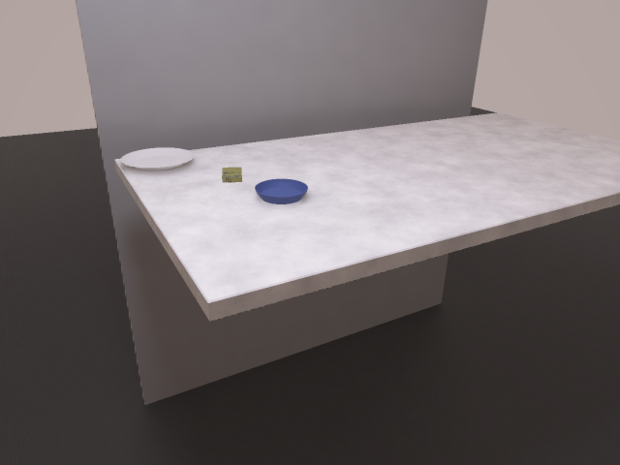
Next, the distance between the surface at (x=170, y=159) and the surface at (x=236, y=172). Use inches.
8.0
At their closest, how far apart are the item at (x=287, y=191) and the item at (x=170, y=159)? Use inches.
8.4
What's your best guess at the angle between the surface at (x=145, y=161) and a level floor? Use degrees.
2
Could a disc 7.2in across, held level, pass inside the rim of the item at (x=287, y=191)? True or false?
false
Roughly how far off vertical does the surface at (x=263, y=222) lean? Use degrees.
90
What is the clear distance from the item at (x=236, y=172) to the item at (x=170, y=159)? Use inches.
3.3
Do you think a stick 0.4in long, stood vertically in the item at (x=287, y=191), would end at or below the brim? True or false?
true
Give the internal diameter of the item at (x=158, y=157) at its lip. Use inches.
6.0
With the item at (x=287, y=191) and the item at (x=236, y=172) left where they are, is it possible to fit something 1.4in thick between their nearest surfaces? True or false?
true
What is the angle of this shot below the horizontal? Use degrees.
25
